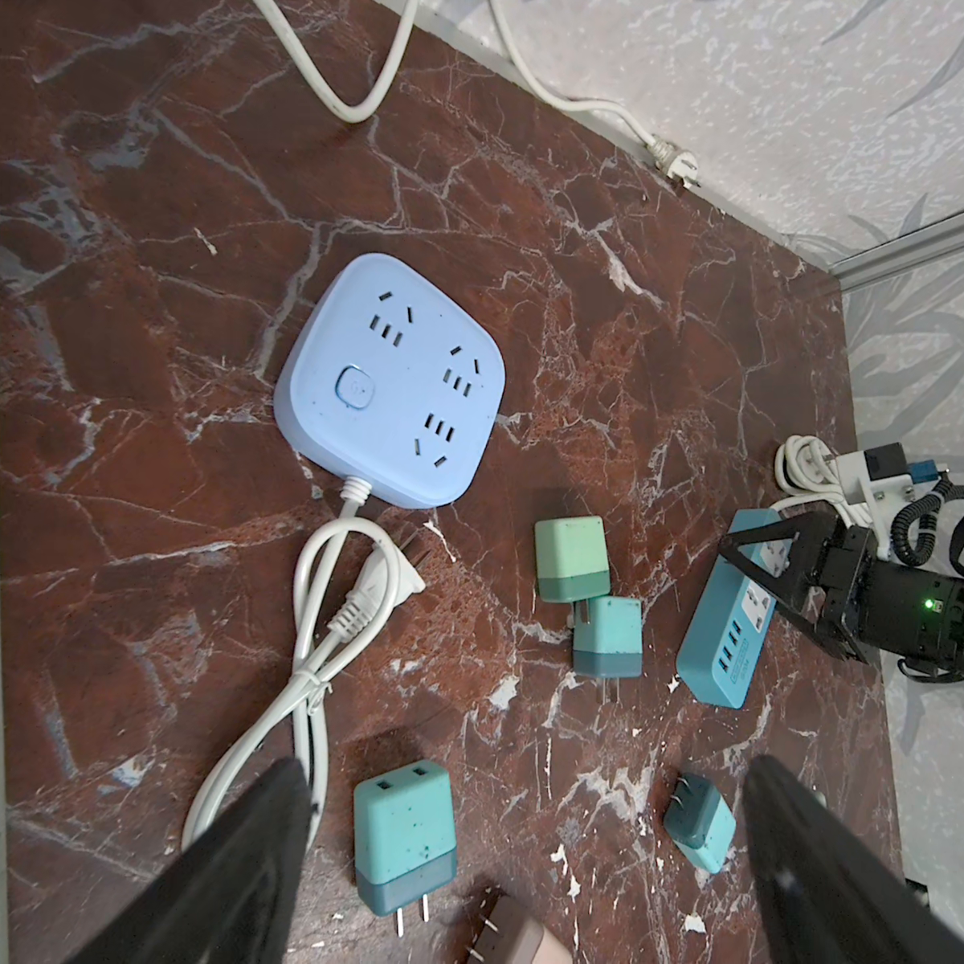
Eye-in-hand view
Is the blue square socket at (394, 380) horizontally offset to the right of the gripper? Yes or no? No
Straight-line check: does the teal plug at (406, 826) lie more than 3 inches from the fingertips? Yes or no? Yes
In the photo, compared with the teal plug at (406, 826), is the blue square socket at (394, 380) down or up? Up
